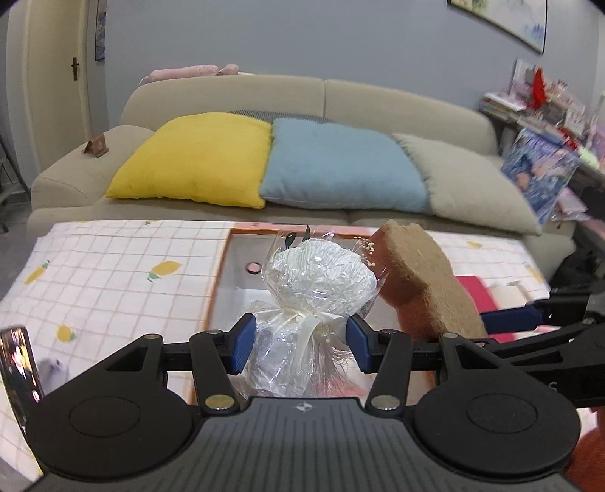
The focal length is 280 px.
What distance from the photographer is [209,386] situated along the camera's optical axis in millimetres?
65

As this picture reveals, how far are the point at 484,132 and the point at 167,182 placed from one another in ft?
4.85

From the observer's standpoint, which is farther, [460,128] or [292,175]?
[460,128]

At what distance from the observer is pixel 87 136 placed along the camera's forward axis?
1923 millimetres

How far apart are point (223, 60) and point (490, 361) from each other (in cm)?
149.4

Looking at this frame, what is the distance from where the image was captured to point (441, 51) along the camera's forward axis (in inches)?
42.33

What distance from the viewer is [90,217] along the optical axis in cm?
56.8

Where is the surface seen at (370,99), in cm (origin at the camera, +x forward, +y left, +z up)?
(111.9, -29.6, 69.5)

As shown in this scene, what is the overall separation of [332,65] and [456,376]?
4.732 feet

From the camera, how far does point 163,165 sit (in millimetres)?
586

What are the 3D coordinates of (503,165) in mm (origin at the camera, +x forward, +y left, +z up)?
(891, -800, 355)

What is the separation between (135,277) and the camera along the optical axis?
0.42 m

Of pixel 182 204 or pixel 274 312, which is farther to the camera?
pixel 182 204

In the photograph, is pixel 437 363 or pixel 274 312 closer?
pixel 437 363

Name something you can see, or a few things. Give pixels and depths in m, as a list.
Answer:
- open orange-rimmed box (223, 273): 0.303 m
- sponge (427, 280): 0.146 m

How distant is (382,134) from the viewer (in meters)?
0.84

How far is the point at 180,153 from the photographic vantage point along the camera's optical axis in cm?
61.0

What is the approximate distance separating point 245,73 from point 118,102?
0.76 metres
